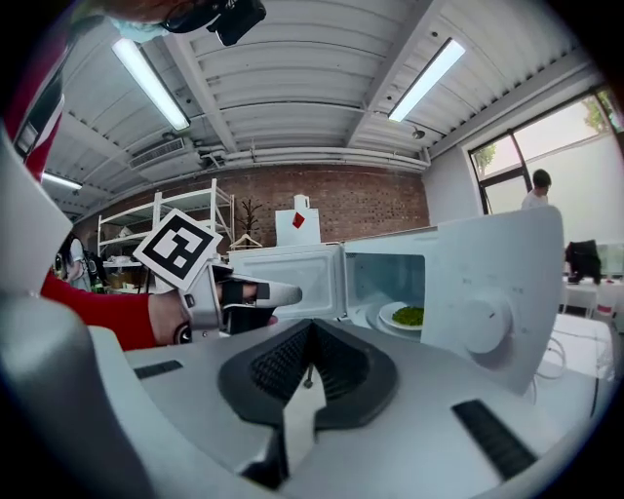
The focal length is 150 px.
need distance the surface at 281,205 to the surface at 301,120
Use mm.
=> Roughly 1291 millimetres.
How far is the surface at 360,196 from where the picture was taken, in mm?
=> Roughly 2426 millimetres.
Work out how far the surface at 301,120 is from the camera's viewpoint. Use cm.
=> Roughly 170.8 centimetres.
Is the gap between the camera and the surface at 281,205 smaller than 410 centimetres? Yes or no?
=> Yes.
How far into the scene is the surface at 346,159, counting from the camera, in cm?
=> Roughly 222.8 centimetres.
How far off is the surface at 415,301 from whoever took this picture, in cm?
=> Roughly 39.9 centimetres.
